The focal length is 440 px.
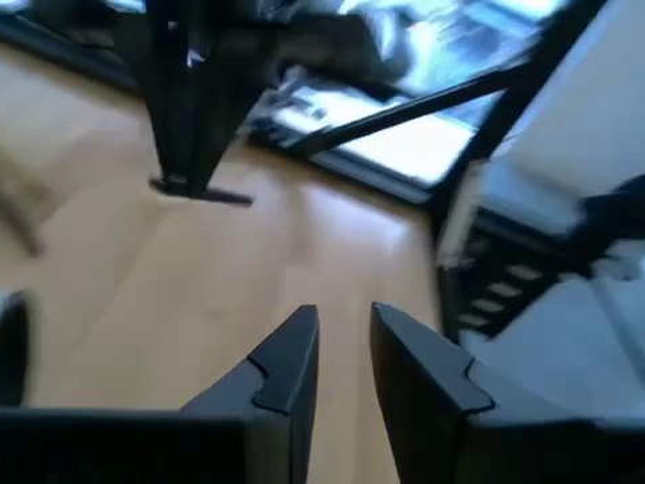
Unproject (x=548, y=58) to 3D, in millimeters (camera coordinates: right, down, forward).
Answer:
(265, -215, 530)

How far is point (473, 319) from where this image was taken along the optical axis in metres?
0.808

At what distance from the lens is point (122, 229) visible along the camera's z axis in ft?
1.422

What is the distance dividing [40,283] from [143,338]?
0.332 ft

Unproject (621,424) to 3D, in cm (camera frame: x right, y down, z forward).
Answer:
(2.3, 1.4, 3.5)

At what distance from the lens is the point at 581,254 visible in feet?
2.373

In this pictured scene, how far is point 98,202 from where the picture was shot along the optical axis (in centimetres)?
44.6

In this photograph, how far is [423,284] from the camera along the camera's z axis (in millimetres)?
569

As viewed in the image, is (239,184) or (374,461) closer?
(374,461)

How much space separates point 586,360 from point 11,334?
2.525 meters

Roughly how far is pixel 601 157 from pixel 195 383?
330.7 centimetres

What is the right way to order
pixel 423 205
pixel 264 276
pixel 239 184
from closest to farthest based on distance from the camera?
pixel 264 276 < pixel 239 184 < pixel 423 205

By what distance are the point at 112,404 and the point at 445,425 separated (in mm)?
318

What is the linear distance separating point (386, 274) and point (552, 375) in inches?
71.61

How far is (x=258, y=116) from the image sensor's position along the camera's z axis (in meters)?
0.665

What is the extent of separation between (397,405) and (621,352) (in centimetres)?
284.1

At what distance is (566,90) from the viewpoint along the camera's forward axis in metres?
2.806

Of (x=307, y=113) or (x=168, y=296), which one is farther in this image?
(x=307, y=113)

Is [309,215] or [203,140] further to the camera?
[309,215]

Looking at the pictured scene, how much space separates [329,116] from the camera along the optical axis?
747 mm

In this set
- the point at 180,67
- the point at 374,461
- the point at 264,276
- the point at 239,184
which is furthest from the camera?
the point at 239,184

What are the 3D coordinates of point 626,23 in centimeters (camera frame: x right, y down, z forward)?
(169.3, -122.0, 255.4)

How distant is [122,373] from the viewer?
330 mm
